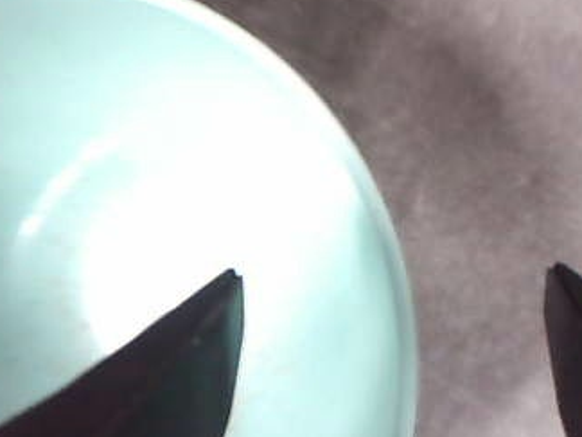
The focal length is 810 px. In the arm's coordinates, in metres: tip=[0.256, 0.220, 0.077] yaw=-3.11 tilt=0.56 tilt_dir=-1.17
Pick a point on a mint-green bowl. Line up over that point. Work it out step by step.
Mint-green bowl: pixel (47, 148)
Going straight down, the gripper lands at: (445, 275)
Error right in the image ≈ -0.079 m
Error up in the image ≈ 0.026 m
Image right, in the arm's axes = (cos(yaw), sin(yaw)) = (cos(-3.11), sin(-3.11)) = (-1.000, -0.032)
Image up, in the arm's axes = (-sin(yaw), cos(yaw)) = (0.032, -1.000)
Move = error right × image right + error up × image up = -0.079 × (-1.000, -0.032) + 0.026 × (0.032, -1.000) = (0.080, -0.023) m
Goal = tip + move = (0.256, 0.220) + (0.080, -0.023) = (0.336, 0.197) m
Length of the move = √(0.080² + (-0.023)²) = 0.083 m
Lined up to begin with (within 0.02 m)? 0.083 ≥ 0.02, so no
